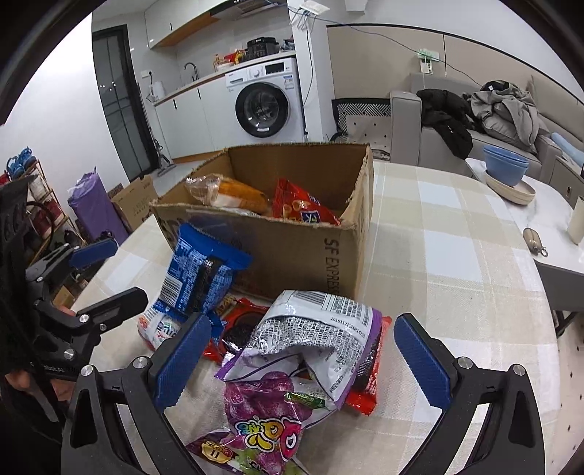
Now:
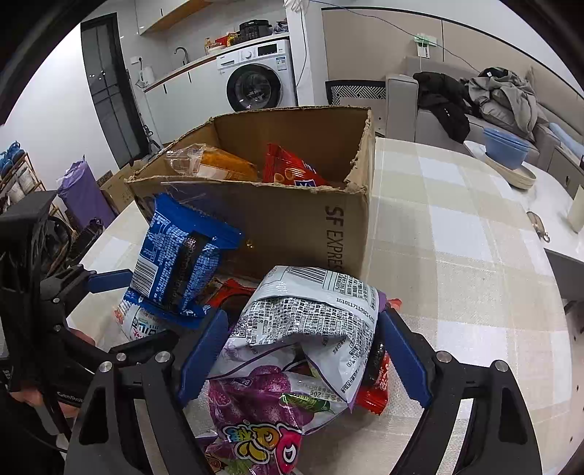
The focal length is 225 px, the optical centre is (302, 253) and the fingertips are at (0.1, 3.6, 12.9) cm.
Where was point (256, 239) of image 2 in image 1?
[265, 263]
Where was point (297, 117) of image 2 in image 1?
[303, 153]
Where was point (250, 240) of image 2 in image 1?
[260, 263]
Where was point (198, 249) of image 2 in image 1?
[214, 269]
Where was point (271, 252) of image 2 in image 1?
[277, 274]
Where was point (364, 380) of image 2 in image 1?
[351, 385]
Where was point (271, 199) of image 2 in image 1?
[279, 232]
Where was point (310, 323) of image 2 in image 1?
[307, 337]
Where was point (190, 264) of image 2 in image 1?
[208, 282]
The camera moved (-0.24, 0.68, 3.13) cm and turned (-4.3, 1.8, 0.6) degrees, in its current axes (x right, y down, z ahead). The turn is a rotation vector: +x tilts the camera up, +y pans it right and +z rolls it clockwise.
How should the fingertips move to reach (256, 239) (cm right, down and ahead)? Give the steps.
Match in image 1: (265, 263)
Lens distortion: too large to triangulate
Estimated depth ≈ 15.2 cm
Right of the camera = (x - centre x) · depth / focal length = (256 - 302) · 15.2 / 225 = -3.1 cm
Down from the camera = (y - centre y) · depth / focal length = (239 - 253) · 15.2 / 225 = -0.9 cm
From the fingertips = (right, down, depth) - fingertips = (-3.1, -0.9, 15.2) - (0.1, 3.6, 12.9) = (-3.2, -4.5, 2.3) cm
Between the fingers? no
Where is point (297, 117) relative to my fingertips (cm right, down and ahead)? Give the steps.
Match in image 1: (303, 153)
Lens distortion: too large to triangulate
Estimated depth ≈ 23.3 cm
Right of the camera ≈ -0.6 cm
Down from the camera ≈ -16.3 cm
From the fingertips = (right, down, depth) - fingertips = (-0.6, -16.3, 23.3) - (0.1, 3.6, 12.9) = (-0.7, -19.9, 10.4) cm
Between the fingers? no
